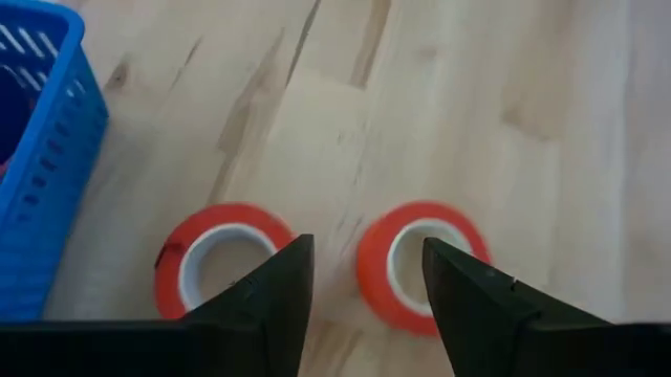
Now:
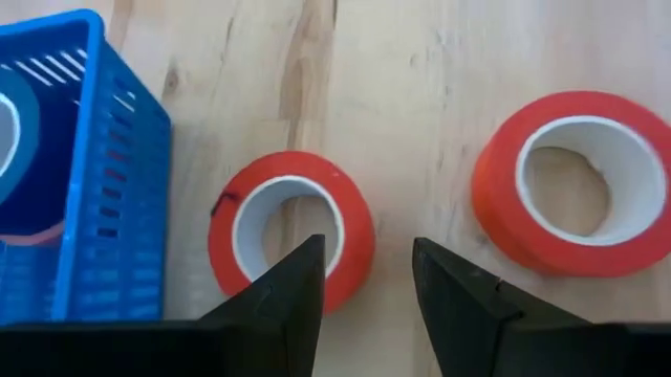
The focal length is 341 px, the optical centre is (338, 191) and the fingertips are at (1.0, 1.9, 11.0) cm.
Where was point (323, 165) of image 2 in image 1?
[262, 214]
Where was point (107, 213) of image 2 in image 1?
[29, 199]
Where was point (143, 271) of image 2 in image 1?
[38, 268]
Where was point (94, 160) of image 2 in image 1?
[36, 152]
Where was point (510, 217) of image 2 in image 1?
[377, 283]
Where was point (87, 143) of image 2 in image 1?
[37, 138]
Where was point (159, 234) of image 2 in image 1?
[63, 232]
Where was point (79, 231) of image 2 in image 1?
[5, 218]
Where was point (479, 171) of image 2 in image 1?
[366, 242]
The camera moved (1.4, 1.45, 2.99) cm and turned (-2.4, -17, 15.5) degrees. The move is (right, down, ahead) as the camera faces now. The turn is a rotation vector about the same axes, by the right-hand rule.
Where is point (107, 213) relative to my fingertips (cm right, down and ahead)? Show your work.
Same point in image 1: (29, 199)
Lens distortion: small
Without the rotation = (29, 199) rotated by (2.4, 17, -15.5) degrees = (186, 240)
Shift in x = 186 - 107 = 79 px
Pixels from centre = 186 - 338 = -152 px
Depth = (focal length * move right - pixels from centre * move ahead) / shift = (341 * 1.4 - (-152) * 2.99) / 79 = (477.4 - (-454.48)) / 79 = 931.88 / 79 = 11.8 cm
Right of the camera = (x - centre x) * depth / focal length = (107 - 338) * 11.8 / 341 = -8.0 cm
Down from the camera = (y - centre y) * depth / focal length = (213 - 191) * 11.8 / 341 = 0.8 cm
From the fingertips = (right, down, depth) - fingertips = (-8.0, 0.8, 11.8) - (1.0, 1.9, 11.0) = (-9.0, -1.1, 0.8) cm
If I closed now, would that point be between the fingertips? no
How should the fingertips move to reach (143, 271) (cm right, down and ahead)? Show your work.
Same point in image 1: (38, 268)
Lens distortion: small
Without the rotation = (38, 268) rotated by (2.4, 17, -15.5) degrees = (207, 293)
Shift in x = 207 - 143 = 64 px
Pixels from centre = 207 - 338 = -131 px
Depth = (focal length * move right - pixels from centre * move ahead) / shift = (341 * 1.4 - (-131) * 2.99) / 64 = (477.4 - (-391.69)) / 64 = 869.09 / 64 = 13.6 cm
Right of the camera = (x - centre x) * depth / focal length = (143 - 338) * 13.6 / 341 = -7.8 cm
Down from the camera = (y - centre y) * depth / focal length = (271 - 191) * 13.6 / 341 = 3.2 cm
From the fingertips = (right, down, depth) - fingertips = (-7.8, 3.2, 13.6) - (1.0, 1.9, 11.0) = (-8.8, 1.3, 2.6) cm
If I closed now, would that point be between the fingertips? no
